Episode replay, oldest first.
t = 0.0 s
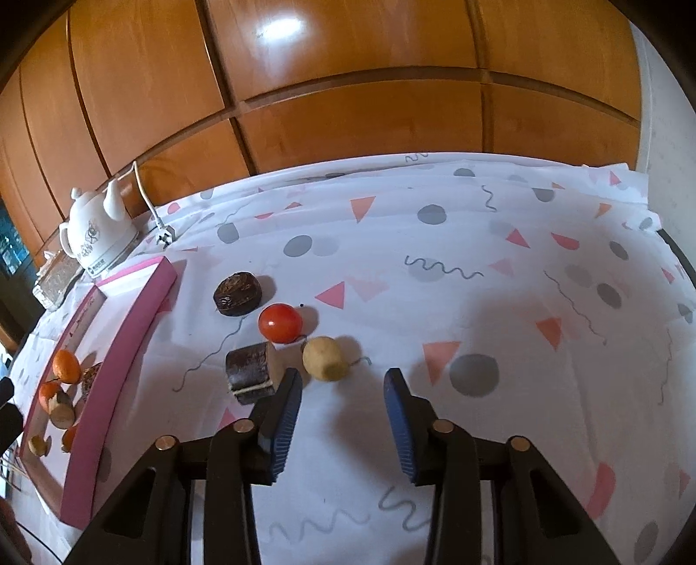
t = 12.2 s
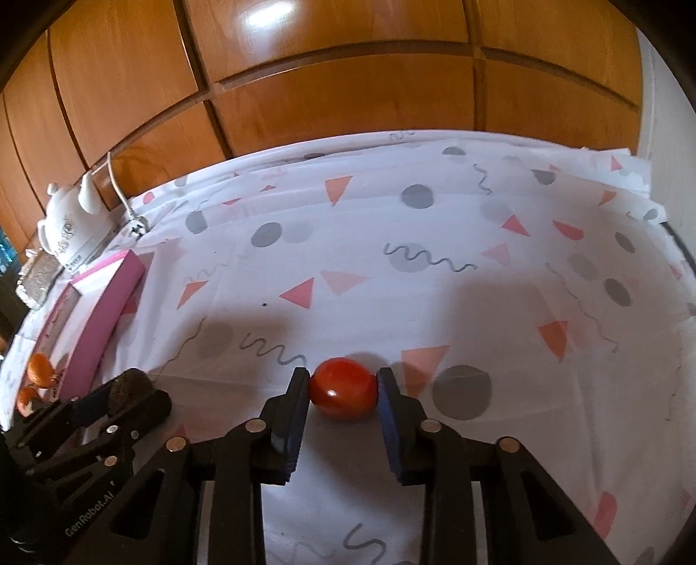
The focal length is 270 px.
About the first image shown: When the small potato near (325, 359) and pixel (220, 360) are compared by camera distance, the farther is pixel (220, 360).
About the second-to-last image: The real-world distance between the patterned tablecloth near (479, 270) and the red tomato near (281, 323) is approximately 16.0 centimetres.
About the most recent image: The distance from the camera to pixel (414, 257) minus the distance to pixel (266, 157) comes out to -14.9 centimetres.
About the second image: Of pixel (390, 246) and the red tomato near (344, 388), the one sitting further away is pixel (390, 246).
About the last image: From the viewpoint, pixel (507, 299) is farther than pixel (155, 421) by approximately 2.8 centimetres.
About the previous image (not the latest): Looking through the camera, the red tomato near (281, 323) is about 17.6 centimetres away.
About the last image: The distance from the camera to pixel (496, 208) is 19.9 centimetres.
